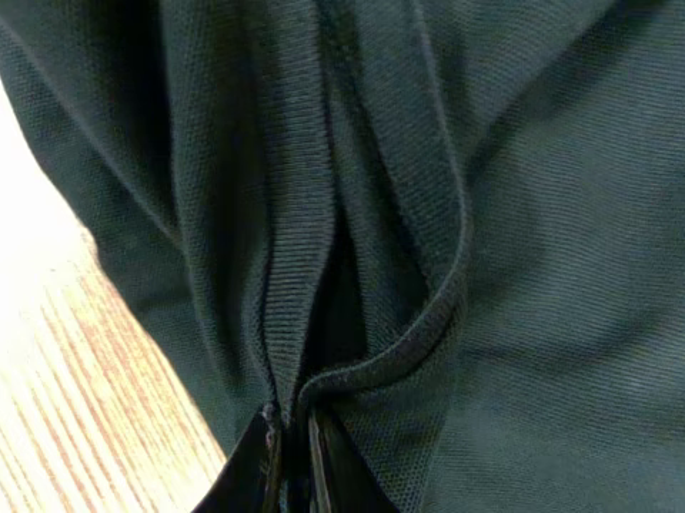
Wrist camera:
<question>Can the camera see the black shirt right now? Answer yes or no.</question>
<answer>yes</answer>
